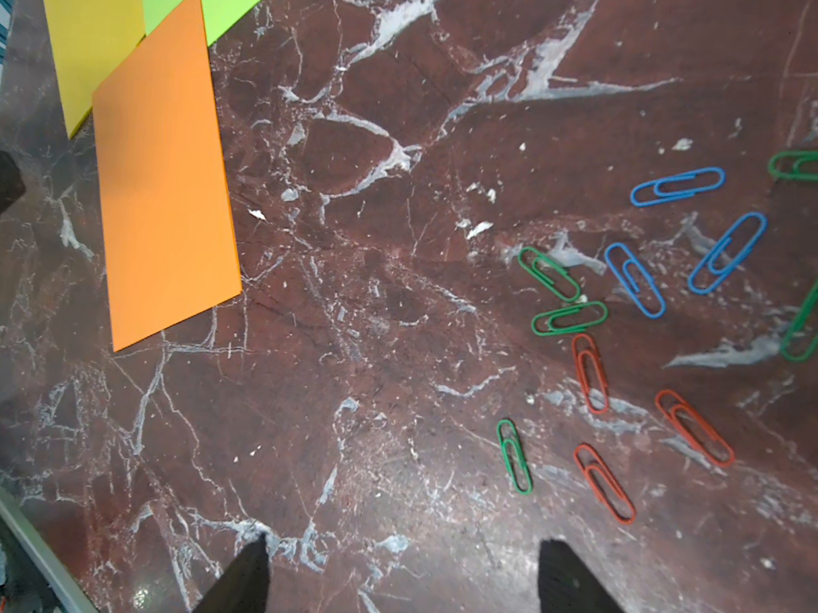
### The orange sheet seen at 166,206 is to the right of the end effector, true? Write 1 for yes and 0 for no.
0

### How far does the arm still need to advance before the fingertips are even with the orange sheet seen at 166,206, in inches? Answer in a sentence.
The forward offset of the orange sheet seen at 166,206 from the gripper's fingertips along the approach axis is 10.1 inches.

